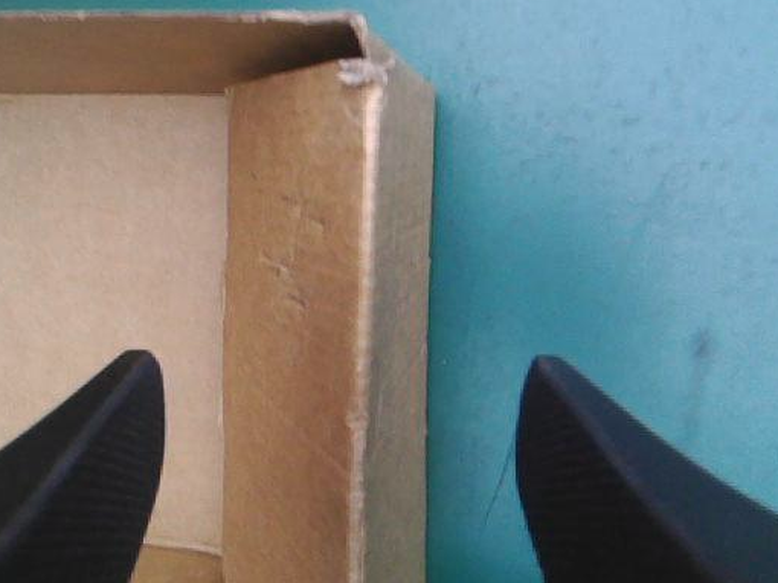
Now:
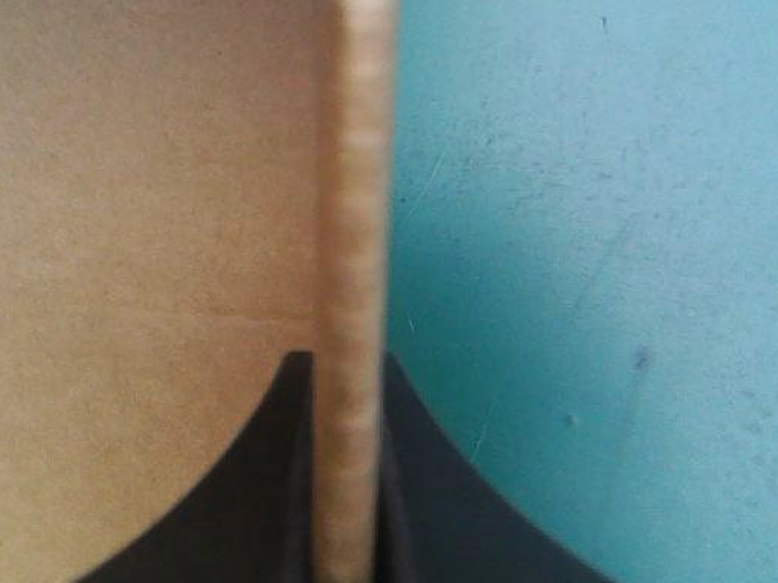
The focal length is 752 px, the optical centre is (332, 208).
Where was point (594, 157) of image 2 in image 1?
[613, 97]
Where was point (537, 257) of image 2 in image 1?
[554, 235]
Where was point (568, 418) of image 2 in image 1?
hidden
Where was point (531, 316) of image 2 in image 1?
[554, 311]
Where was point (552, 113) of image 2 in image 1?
[553, 44]
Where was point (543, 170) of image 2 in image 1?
[549, 121]
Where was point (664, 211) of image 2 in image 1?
[713, 158]
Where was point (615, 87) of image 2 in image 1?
out of view
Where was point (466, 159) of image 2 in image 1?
[446, 118]
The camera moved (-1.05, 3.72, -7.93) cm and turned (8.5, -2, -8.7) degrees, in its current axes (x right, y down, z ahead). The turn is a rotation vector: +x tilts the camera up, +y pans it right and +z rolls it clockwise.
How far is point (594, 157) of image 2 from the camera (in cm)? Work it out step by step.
Same point in image 1: (613, 97)
Lens distortion: small
Without the rotation = (613, 97) rotated by (-8.5, 2, 8.7) degrees = (647, 254)
Shift in y = 254 − 157 = 97 px
Pixels from centre = 254 − 208 = 46 px
Depth = (focal length × move down − pixels from centre × move ahead) ÷ shift = (752 × 3.72 − 46 × (-7.93)) ÷ 97 = (2797.44 − (-364.78)) ÷ 97 = 3162.22 ÷ 97 = 32.6 cm
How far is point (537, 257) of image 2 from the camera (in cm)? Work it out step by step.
Same point in image 1: (554, 235)
Lens distortion: small
Without the rotation = (554, 235) rotated by (-8.5, 2, 8.7) degrees = (572, 385)
Shift in y = 385 − 257 = 128 px
Pixels from centre = 385 − 208 = 177 px
Depth = (focal length × move down − pixels from centre × move ahead) ÷ shift = (752 × 3.72 − 177 × (-7.93)) ÷ 128 = (2797.44 − (-1403.61)) ÷ 128 = 4201.05 ÷ 128 = 32.8 cm
